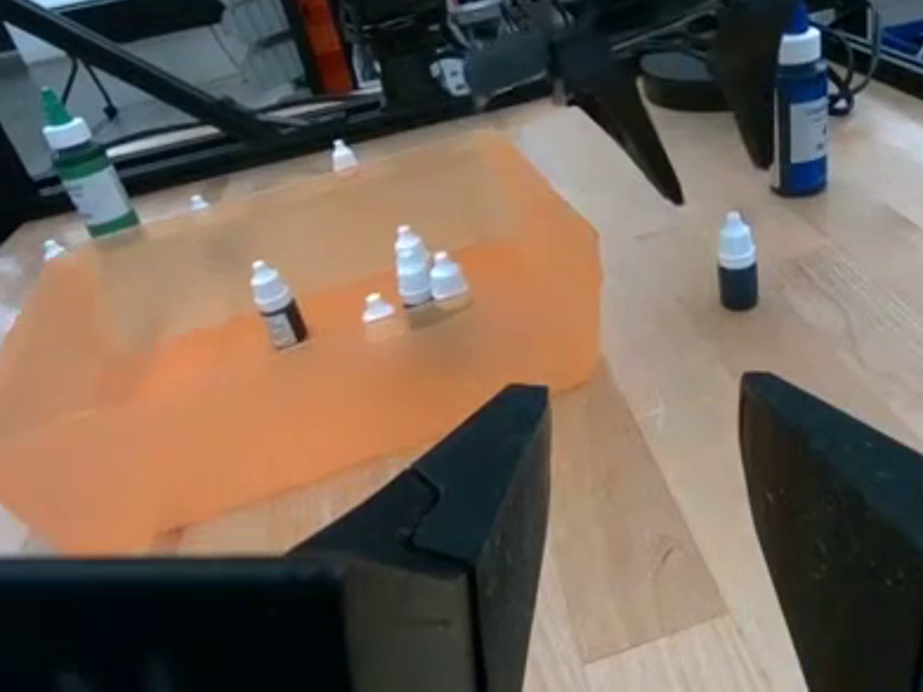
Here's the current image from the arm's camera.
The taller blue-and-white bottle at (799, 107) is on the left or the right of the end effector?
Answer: right
